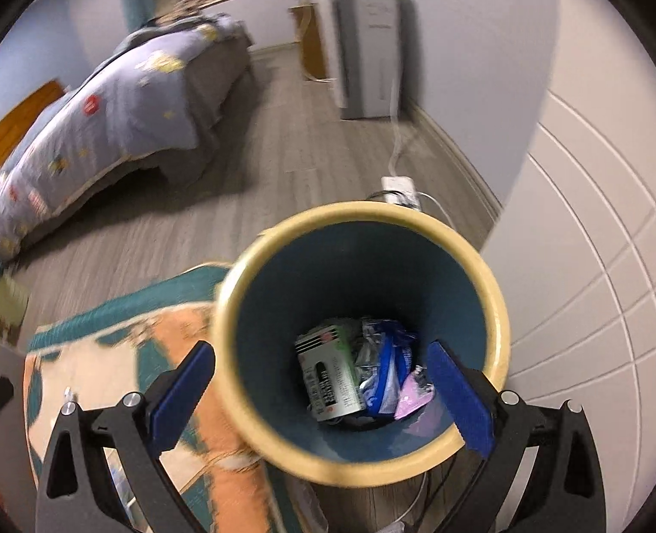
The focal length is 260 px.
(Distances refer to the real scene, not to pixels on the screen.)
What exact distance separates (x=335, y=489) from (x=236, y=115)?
4.679 feet

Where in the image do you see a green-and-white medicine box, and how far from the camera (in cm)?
(330, 377), 34.1 cm

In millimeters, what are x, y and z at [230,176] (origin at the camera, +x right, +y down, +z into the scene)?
(-315, -296, 785)

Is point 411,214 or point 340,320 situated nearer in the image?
point 411,214

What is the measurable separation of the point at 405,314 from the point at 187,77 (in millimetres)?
806

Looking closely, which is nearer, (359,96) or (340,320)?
(340,320)

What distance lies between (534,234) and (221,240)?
652 millimetres

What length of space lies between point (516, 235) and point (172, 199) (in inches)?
36.72

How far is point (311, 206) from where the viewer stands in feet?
2.17

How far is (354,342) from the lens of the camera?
0.38m

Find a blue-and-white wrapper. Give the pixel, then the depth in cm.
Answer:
(388, 373), 33.6 cm

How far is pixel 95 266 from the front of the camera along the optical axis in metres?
0.65

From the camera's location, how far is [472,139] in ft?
1.81

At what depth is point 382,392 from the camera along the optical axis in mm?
323

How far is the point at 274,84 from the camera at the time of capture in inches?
51.98

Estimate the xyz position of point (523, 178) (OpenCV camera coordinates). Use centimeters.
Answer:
(24.7, -11.1, 25.1)

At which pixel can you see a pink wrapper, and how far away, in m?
(412,396), 0.298 m

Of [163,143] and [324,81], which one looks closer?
[163,143]

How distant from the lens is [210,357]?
0.331 ft

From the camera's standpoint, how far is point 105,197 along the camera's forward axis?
0.88m
